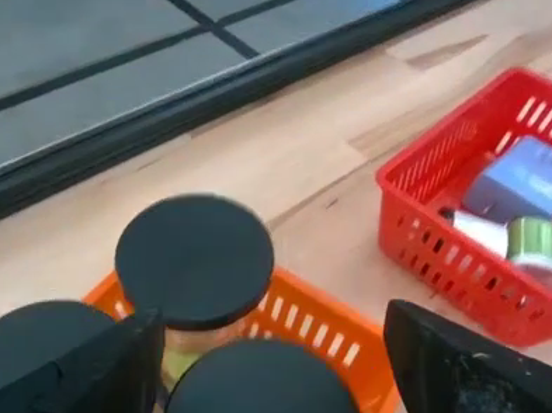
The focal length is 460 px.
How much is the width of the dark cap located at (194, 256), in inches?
The dark cap located at (194, 256) measures 1.7 in across.
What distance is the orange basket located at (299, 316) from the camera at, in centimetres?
The orange basket located at (299, 316) is at a depth of 18.5 cm.
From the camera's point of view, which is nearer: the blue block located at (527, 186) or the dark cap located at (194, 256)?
Between the dark cap located at (194, 256) and the blue block located at (527, 186), the nearer to the camera turns out to be the dark cap.
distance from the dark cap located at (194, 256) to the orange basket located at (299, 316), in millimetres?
The dark cap located at (194, 256) and the orange basket located at (299, 316) are 72 mm apart.
